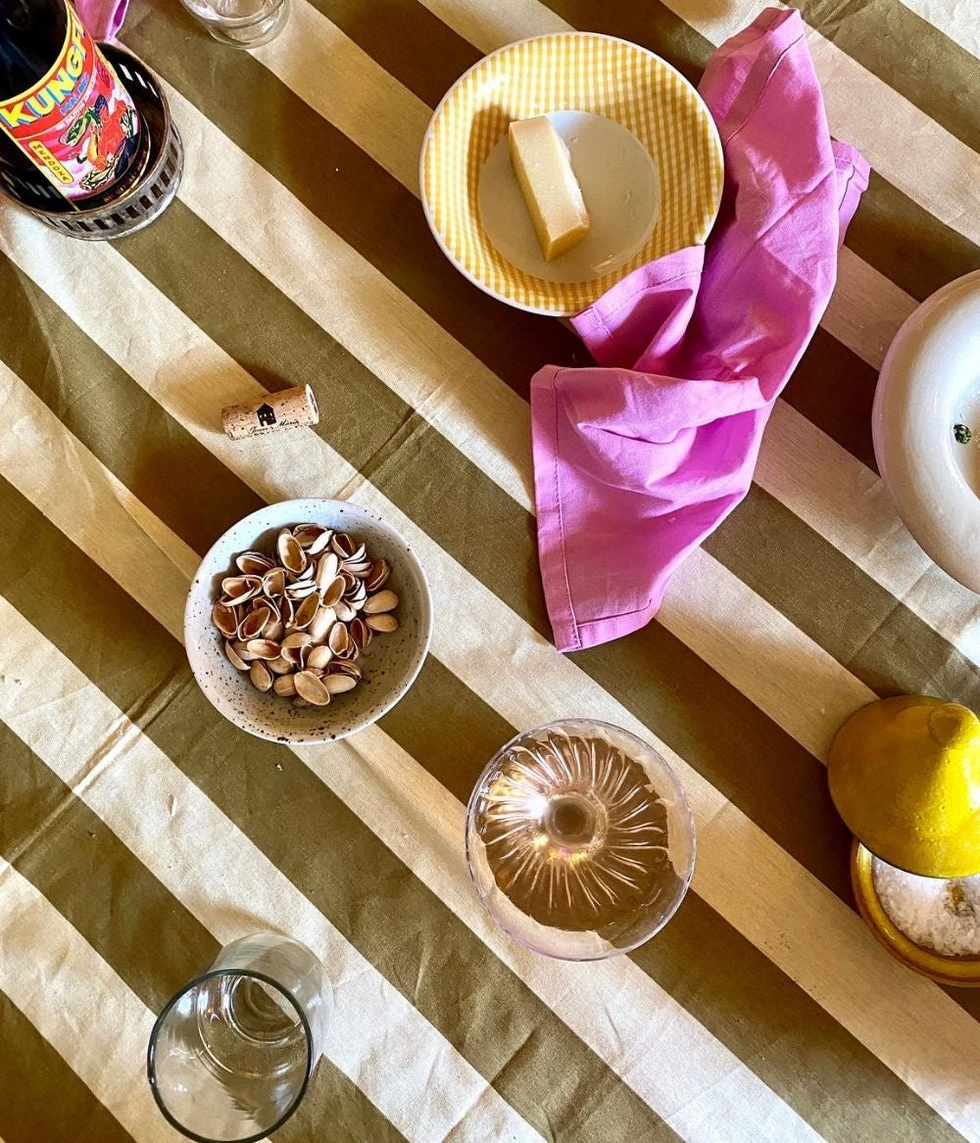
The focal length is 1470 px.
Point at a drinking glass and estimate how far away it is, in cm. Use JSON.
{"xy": [579, 840], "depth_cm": 66.7}
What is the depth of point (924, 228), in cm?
69.7
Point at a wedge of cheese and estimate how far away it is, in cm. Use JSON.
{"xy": [548, 185], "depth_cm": 67.2}
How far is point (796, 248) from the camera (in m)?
0.659
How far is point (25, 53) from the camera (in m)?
0.600
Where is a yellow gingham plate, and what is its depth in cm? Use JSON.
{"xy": [563, 89], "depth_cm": 68.8}
